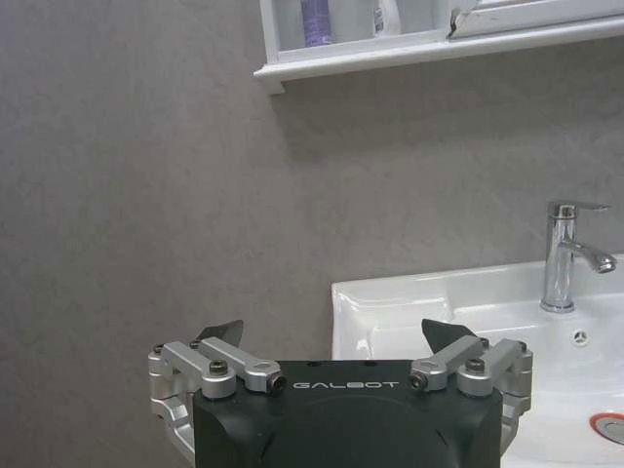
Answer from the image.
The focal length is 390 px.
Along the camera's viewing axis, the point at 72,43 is 27.3 inches out.
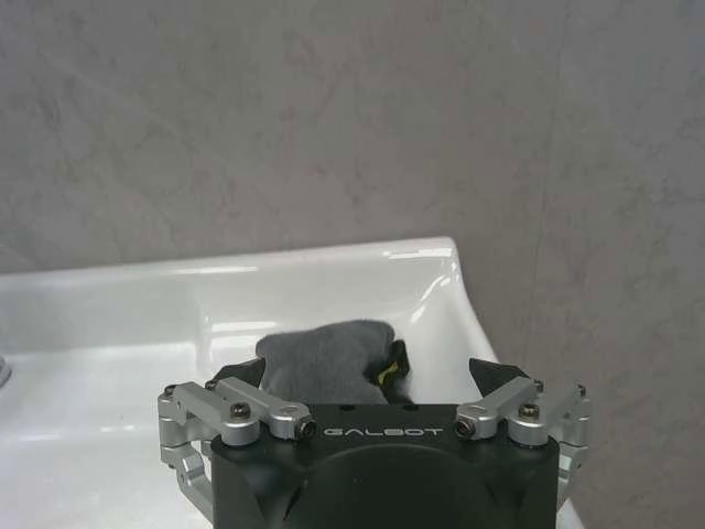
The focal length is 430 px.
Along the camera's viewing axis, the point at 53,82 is 11.3 inches out.
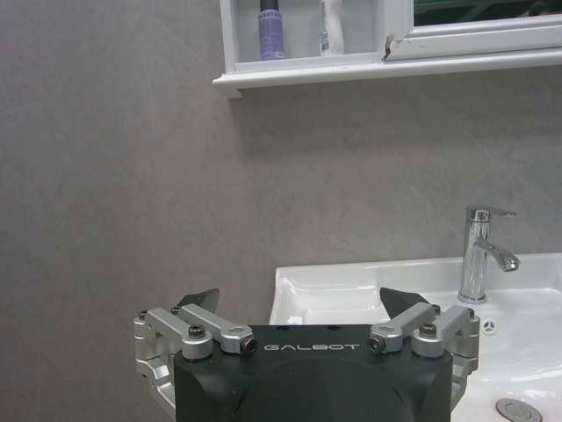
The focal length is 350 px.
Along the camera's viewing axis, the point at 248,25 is 27.0 inches out.
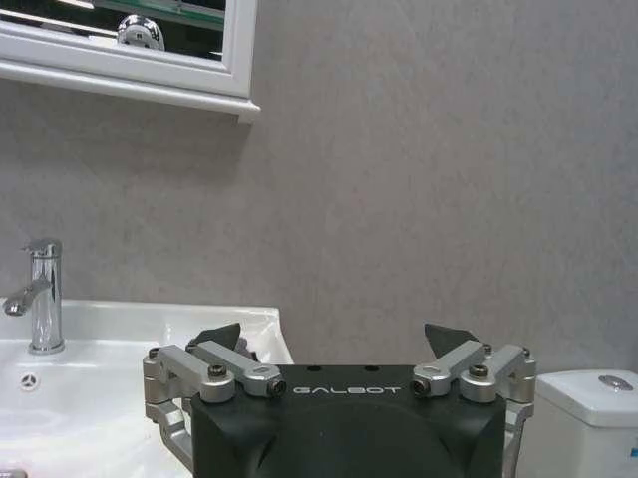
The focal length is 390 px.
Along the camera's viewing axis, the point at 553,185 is 35.5 inches out.
